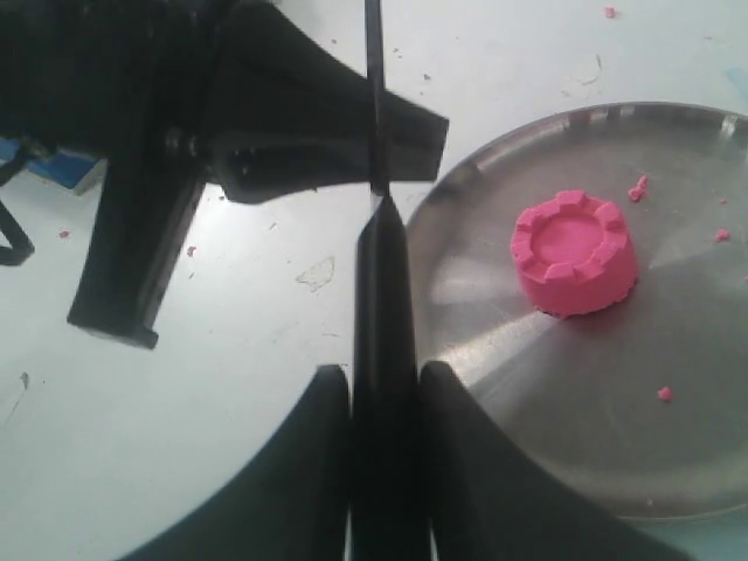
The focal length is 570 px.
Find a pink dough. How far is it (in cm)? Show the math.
Pixel: (574, 254)
Opposite edges: (554, 197), (592, 312)
Apparent size = sqrt((592 - 554)**2 + (312 - 197)**2) = 121 px
True size ~ 7.3 cm
Distance = focal length * true size / apparent size = 570 * 7.3 / 121 = 34.4 cm
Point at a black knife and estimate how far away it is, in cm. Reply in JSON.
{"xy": [383, 268], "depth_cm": 11.9}
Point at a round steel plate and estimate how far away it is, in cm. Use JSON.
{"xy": [656, 444], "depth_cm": 28.3}
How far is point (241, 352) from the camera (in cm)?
41.3
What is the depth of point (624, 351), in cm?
31.4
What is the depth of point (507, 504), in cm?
6.6
